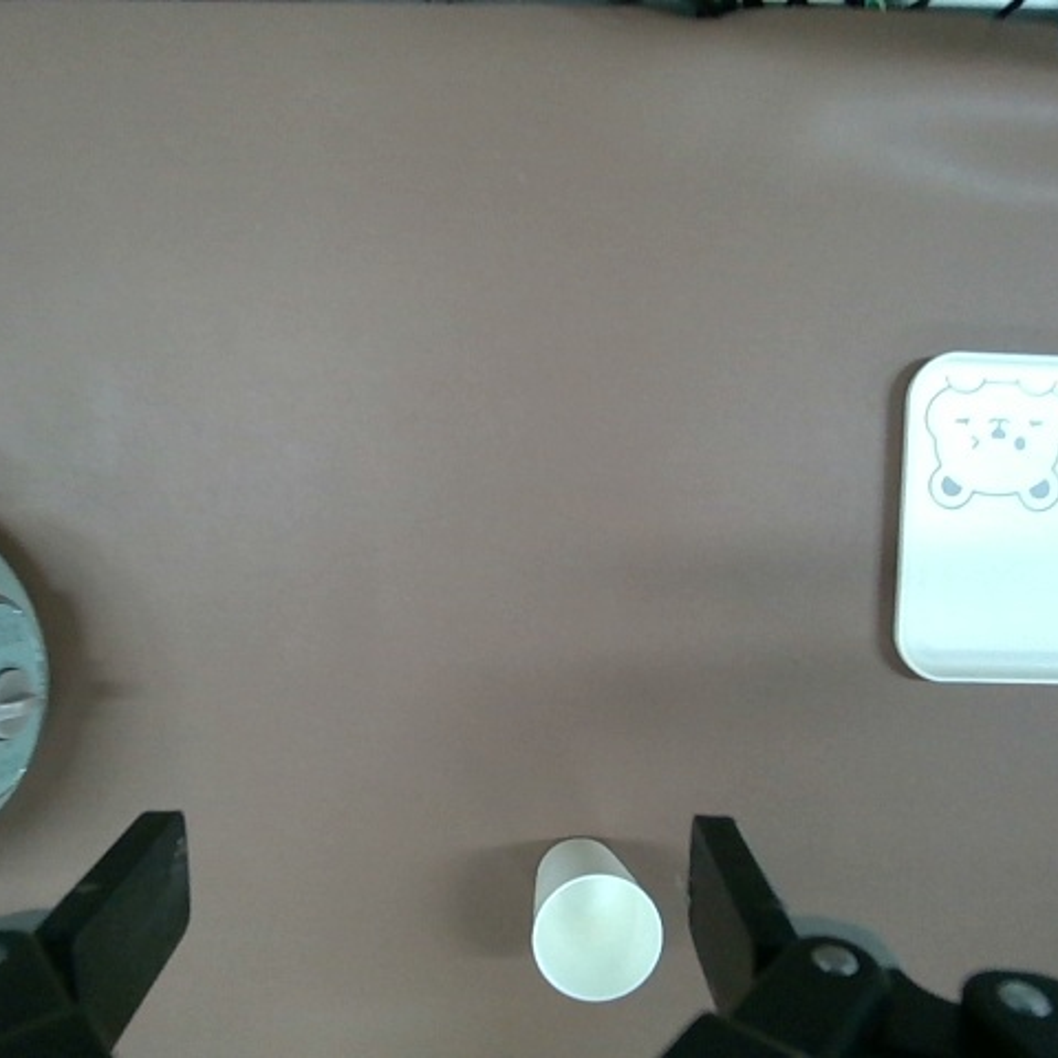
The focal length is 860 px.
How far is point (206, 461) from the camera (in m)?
0.565
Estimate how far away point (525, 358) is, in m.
0.569
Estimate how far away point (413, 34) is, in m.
0.559
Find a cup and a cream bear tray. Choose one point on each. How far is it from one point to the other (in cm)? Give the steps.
Cup: at (596, 920), depth ≈ 49.4 cm
Cream bear tray: at (1045, 463), depth ≈ 57.9 cm
Difference across the image ≈ 41.9 cm
Depth difference = 57.9 - 49.4 = 8.5 cm
Distance = √(difference across the image² + depth difference²) = √(41.9² + 8.5²) = 42.8 cm
